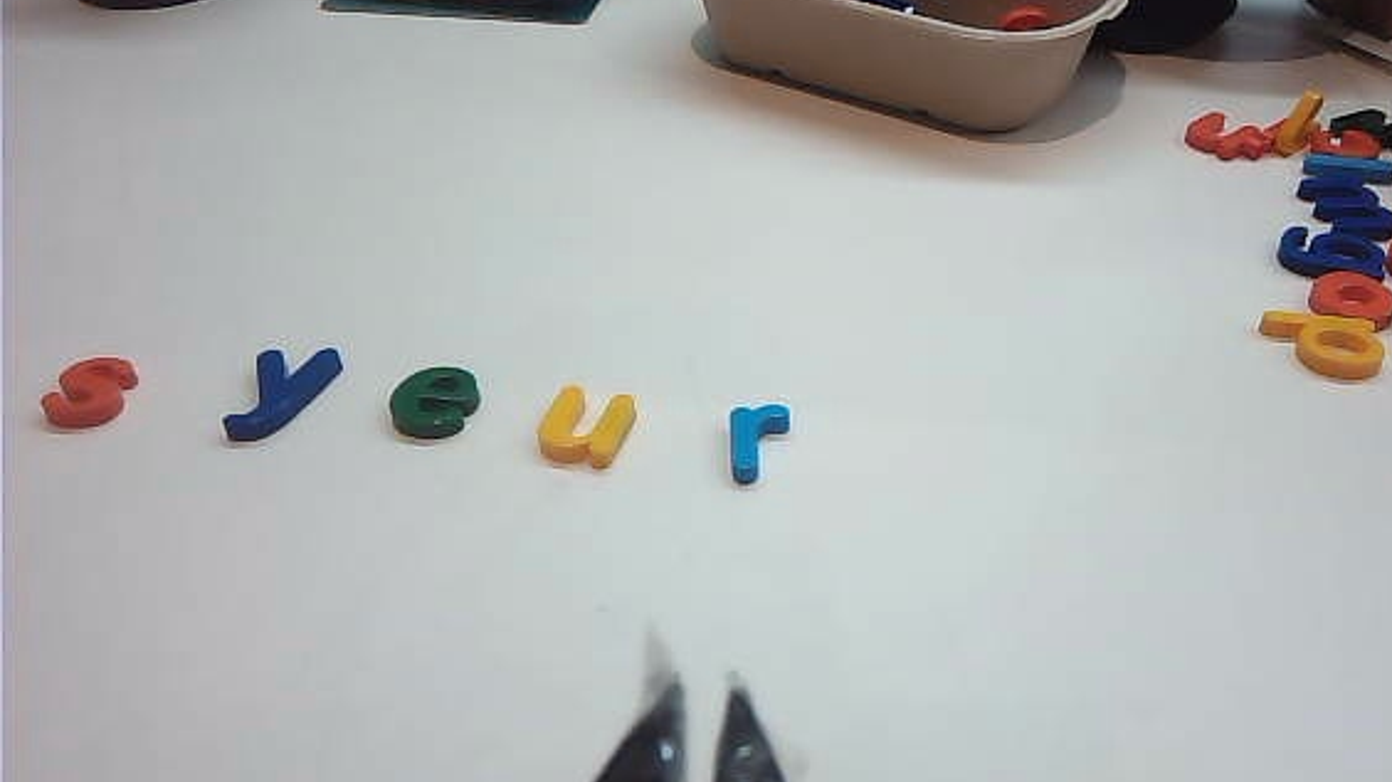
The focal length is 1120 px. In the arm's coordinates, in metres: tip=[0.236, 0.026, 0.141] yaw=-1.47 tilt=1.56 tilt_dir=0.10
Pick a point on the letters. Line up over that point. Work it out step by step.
Letters: at (435, 405)
Where the gripper would land: below the picture
Offset right in the picture ~ -0.096 m
Offset up in the picture ~ 0.180 m
Picture right, in the arm's axes = (cos(yaw), sin(yaw)) = (cos(-1.47), sin(-1.47)) = (0.101, -0.995)
Picture up, in the arm's axes = (-sin(yaw), cos(yaw)) = (0.995, 0.101)
Move = offset right * picture right + offset up * picture up = -0.096 * (0.101, -0.995) + 0.180 * (0.995, 0.101) = (0.169, 0.114) m
Goal = tip + move = (0.236, 0.026) + (0.169, 0.114) = (0.405, 0.140) m
Length of the move = sqrt(0.169**2 + 0.114**2) = 0.204 m
Lined up before moving (within 0.02 m)? 0.204 >= 0.02, so no
